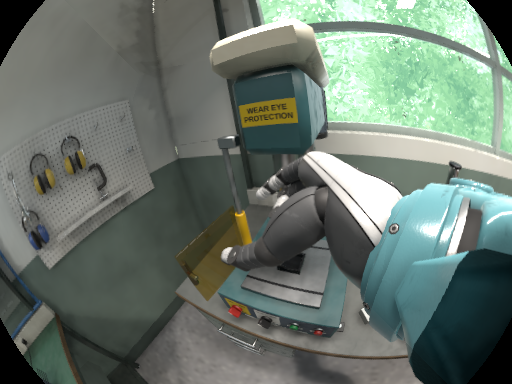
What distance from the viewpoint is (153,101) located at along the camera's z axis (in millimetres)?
932

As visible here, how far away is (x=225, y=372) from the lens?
704mm

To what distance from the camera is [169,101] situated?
3.266ft

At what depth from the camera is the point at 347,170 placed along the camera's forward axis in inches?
3.16

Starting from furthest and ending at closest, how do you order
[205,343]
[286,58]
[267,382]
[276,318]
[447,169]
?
[205,343], [267,382], [447,169], [276,318], [286,58]

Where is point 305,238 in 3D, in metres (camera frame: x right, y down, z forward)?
(0.026, 0.024, 0.084)

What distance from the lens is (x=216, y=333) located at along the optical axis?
3.301 ft

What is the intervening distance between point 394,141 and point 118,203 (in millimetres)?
1484

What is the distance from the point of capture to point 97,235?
0.668 meters

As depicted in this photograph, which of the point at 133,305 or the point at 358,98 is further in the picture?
the point at 358,98

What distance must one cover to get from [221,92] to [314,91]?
711 mm

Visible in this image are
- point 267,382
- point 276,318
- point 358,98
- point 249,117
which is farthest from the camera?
point 358,98

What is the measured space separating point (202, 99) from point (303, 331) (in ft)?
3.839

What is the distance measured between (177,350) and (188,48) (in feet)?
7.057

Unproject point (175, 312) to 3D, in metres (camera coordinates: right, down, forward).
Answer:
(-0.729, 1.091, 1.167)

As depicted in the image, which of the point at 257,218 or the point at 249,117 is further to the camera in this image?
the point at 257,218

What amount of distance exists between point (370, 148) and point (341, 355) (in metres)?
0.795

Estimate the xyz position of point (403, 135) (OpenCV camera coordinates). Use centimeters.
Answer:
(70.8, -27.1, 57.7)

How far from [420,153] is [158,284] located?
185.0cm

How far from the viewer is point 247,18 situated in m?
0.550

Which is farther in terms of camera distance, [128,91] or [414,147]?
[128,91]

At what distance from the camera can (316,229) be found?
0.265 feet

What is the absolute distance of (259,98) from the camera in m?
0.227
